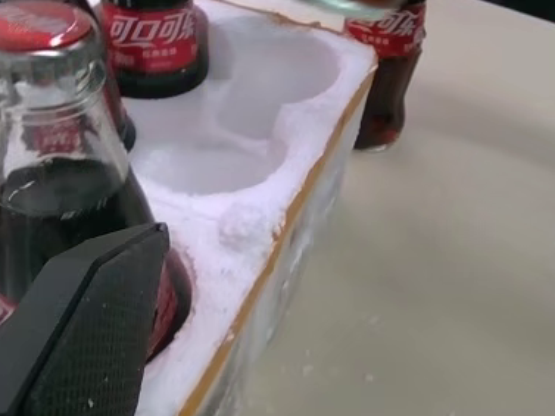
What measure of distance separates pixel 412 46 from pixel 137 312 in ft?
1.032

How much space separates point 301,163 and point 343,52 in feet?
0.330

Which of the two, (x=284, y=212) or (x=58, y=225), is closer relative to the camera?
(x=58, y=225)

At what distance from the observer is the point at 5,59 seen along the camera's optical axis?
0.406 feet

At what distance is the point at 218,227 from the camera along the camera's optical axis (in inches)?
8.14

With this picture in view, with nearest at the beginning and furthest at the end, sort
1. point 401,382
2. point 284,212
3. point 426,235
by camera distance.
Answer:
point 284,212 < point 401,382 < point 426,235

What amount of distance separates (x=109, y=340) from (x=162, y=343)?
0.328ft

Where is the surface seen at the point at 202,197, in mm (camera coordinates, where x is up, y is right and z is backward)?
(4, -28, -219)

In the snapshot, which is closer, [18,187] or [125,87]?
[18,187]

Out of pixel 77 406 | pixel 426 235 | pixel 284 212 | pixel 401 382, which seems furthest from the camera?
pixel 426 235

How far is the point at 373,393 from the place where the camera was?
26.5 cm

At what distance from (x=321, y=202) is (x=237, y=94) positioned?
0.076 meters

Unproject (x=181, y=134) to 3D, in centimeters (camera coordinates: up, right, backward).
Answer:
(3.6, -4.6, -28.7)

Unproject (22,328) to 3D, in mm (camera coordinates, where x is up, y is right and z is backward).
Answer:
(-14, -29, -67)

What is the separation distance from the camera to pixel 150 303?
0.095 meters

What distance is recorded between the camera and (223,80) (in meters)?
0.322

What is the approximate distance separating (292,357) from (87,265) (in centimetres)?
21.2

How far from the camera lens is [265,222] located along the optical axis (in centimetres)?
20.5

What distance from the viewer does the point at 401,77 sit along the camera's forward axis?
37.2 cm

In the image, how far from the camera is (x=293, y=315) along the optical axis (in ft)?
0.968

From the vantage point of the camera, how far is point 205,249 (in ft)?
0.653

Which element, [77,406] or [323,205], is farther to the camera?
[323,205]

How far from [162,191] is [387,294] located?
14.4 centimetres
